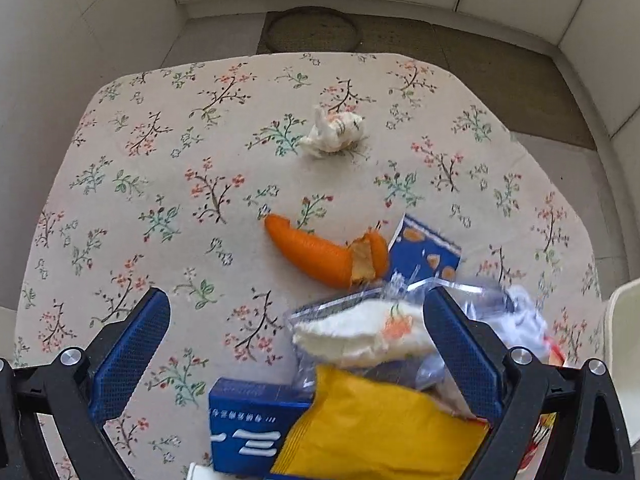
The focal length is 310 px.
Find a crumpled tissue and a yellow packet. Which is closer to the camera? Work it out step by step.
Crumpled tissue: pixel (332, 131), depth ≈ 23.6 cm
Yellow packet: pixel (379, 437), depth ≈ 13.3 cm
Depths: 13.3 < 23.6
Answer: yellow packet
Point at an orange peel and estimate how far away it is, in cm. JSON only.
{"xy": [324, 252], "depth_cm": 21.4}
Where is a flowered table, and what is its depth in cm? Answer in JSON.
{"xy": [157, 157], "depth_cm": 27.0}
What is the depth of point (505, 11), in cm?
61.5
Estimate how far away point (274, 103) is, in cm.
28.5
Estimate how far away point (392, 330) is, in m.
0.156
